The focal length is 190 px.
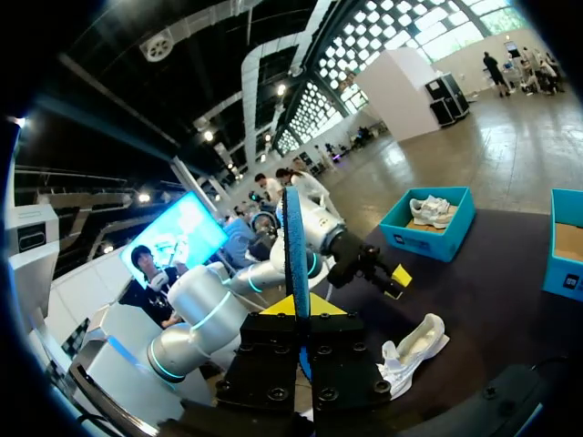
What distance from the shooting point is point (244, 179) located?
7.21 m

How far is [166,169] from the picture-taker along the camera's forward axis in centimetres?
537.3

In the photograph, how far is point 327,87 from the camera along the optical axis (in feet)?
20.64

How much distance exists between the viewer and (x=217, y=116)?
5.45 meters

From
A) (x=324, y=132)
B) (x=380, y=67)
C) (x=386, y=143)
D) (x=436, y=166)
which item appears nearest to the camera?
(x=436, y=166)

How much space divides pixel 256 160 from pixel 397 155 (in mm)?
5343

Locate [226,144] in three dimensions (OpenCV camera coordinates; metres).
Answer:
(-3.179, -3.243, 6.891)

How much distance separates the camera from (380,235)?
1025 mm

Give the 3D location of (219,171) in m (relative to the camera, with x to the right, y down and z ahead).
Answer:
(-3.466, -2.124, 7.061)

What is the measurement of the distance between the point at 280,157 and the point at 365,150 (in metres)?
3.42

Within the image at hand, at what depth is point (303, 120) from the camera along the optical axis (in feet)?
24.16

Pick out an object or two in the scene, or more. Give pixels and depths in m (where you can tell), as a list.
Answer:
- shoe (414, 350): 0.379 m
- insole (293, 247)

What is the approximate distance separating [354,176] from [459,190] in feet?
16.83

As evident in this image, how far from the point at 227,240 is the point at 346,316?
1931 mm

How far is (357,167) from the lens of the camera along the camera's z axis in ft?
19.45

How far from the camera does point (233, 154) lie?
23.466ft

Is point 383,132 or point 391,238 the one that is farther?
point 383,132

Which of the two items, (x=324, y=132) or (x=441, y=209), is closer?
(x=441, y=209)
